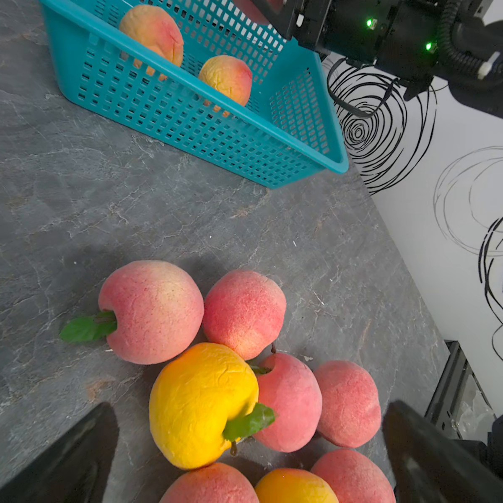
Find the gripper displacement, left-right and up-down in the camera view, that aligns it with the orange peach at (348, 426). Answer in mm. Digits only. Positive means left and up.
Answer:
(-97, -177)
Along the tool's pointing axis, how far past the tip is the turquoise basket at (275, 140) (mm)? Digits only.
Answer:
267
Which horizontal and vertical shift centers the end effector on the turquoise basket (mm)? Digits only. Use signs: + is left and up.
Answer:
(-29, +53)
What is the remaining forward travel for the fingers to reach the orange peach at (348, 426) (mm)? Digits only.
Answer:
111
